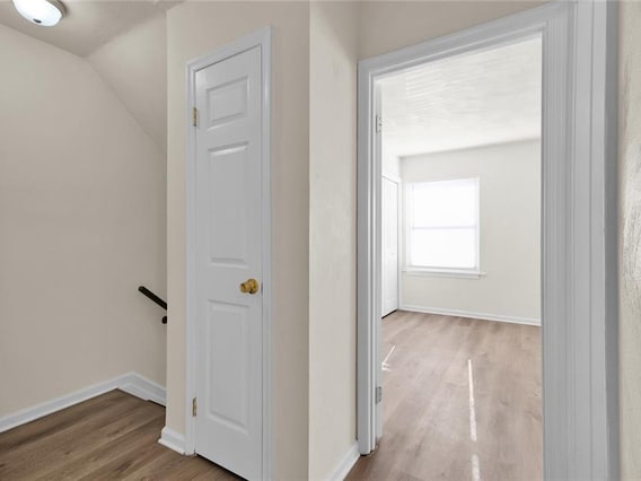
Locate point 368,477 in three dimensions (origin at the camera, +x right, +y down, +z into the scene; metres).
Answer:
(0.25, 1.22, 1.72)

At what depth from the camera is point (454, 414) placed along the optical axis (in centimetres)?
233

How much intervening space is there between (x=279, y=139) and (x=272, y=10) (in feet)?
2.01

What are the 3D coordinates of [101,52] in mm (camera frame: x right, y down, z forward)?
(-1580, -1351, 2308)

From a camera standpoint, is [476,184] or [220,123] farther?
[476,184]

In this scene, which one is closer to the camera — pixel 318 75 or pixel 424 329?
pixel 318 75

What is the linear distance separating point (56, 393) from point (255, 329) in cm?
182

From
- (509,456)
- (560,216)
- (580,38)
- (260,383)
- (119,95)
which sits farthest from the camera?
(119,95)

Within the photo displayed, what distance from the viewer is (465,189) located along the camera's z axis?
17.0 feet

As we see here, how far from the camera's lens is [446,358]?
3.40m

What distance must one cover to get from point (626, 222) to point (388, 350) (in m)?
3.57

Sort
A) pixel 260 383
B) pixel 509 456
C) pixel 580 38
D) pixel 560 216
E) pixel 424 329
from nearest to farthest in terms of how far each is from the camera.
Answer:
pixel 580 38, pixel 560 216, pixel 260 383, pixel 509 456, pixel 424 329

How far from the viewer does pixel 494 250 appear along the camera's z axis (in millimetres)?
4956

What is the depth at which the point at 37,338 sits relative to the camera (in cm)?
220

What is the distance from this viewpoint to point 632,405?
0.88 feet

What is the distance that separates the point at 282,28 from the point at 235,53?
0.29m

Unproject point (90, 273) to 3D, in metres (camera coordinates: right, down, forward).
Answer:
(-1.77, 0.26, 2.47)

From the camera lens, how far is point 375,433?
1956mm

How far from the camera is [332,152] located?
163 cm

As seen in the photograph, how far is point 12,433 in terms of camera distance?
2.00 metres

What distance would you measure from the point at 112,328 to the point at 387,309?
381 centimetres

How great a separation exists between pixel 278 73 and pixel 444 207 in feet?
14.4

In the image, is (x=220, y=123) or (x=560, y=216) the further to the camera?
(x=220, y=123)
